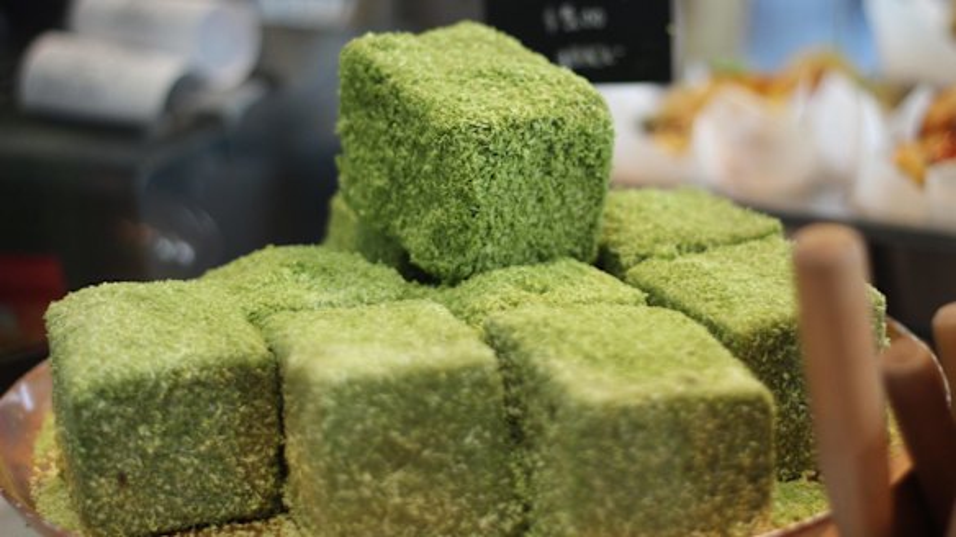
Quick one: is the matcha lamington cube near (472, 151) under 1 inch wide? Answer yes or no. No.
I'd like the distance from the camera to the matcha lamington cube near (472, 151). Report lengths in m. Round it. It's 0.50 metres away.
